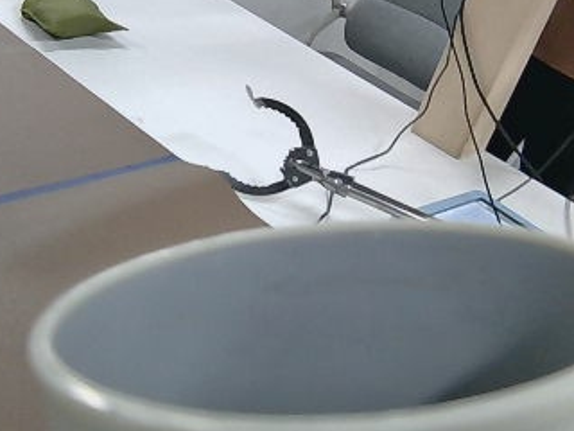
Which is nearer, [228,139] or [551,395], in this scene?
[551,395]

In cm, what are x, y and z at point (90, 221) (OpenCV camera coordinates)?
(-15.5, 0.5, 65.4)

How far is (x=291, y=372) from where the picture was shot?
0.154 meters

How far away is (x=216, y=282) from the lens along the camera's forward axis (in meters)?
0.148

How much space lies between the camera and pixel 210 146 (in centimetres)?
105.1

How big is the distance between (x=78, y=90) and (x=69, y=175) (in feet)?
0.542

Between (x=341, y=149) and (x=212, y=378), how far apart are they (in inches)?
40.32

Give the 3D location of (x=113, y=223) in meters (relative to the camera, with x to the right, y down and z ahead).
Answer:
(-0.138, 0.006, 0.662)

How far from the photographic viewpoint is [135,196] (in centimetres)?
70.3

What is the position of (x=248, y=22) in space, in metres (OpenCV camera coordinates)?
(-0.071, -0.356, 1.517)

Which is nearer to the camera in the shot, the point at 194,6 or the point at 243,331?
the point at 243,331

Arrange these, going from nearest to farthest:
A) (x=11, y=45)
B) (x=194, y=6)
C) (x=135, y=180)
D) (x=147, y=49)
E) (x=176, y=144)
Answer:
1. (x=135, y=180)
2. (x=11, y=45)
3. (x=176, y=144)
4. (x=147, y=49)
5. (x=194, y=6)

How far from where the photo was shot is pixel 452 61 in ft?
4.053

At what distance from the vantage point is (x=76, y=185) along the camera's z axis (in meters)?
0.690

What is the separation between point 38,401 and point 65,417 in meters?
0.416

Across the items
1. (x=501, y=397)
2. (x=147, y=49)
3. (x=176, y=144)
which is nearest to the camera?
(x=501, y=397)

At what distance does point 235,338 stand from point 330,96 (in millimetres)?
1199

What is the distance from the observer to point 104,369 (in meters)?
0.133

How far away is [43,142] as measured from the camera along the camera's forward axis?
2.406 ft

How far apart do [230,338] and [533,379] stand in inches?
2.07

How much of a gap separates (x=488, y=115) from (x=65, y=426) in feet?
3.969

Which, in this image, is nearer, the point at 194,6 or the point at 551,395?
the point at 551,395

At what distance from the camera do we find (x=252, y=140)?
109.7 cm
